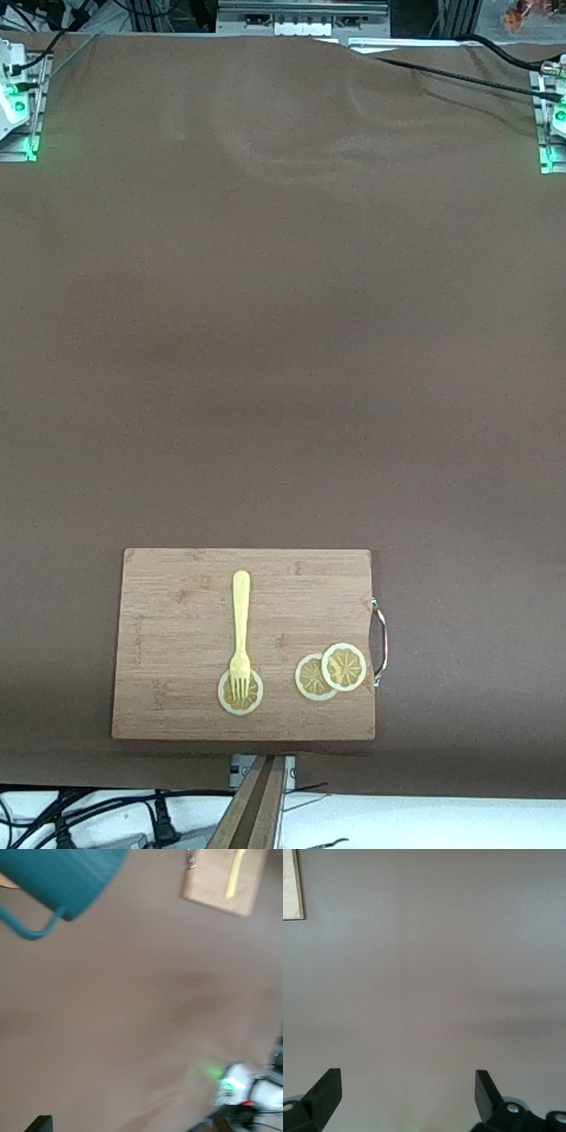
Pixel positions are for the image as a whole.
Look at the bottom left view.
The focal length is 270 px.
- For a straight-on approach to the cup at [65, 877], what lateral and vertical repositioning does the gripper need first? Reply in plain English.
- Lining the jaws up with the cup at [65, 877] requires a translation of 4.6 centimetres left and 15.3 centimetres up.
- Checking: how far is the cup at [65, 877] from my camera right now? Reply in plain English.
- Seen from the camera, the cup at [65, 877] lies at a depth of 17.6 centimetres.
